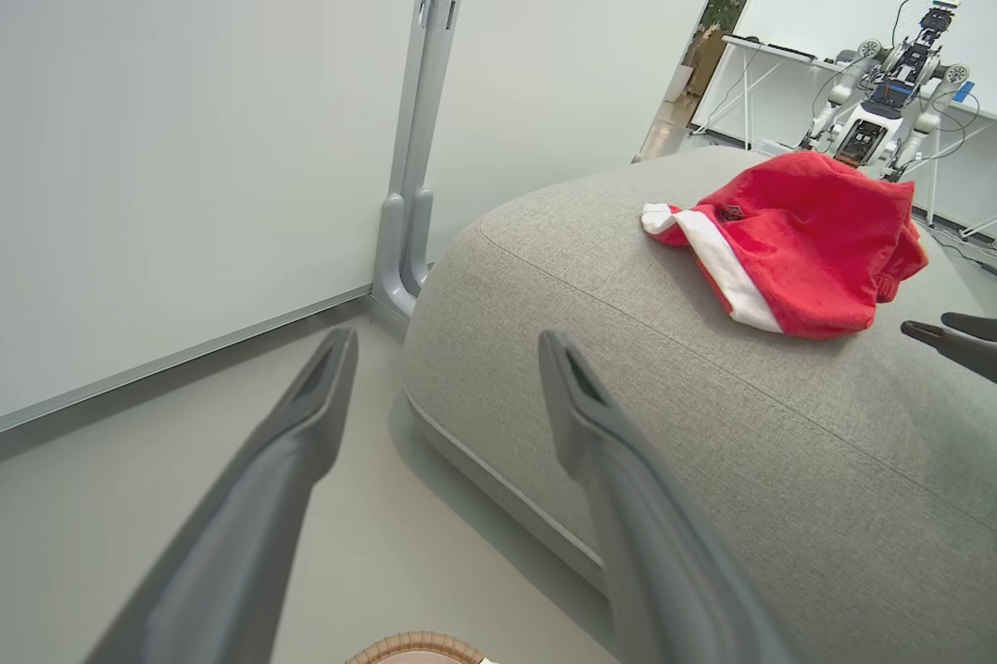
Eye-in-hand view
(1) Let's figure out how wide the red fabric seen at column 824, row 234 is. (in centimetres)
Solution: It's about 12 centimetres across.
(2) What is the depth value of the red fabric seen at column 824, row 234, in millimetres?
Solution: Maybe 339 millimetres.
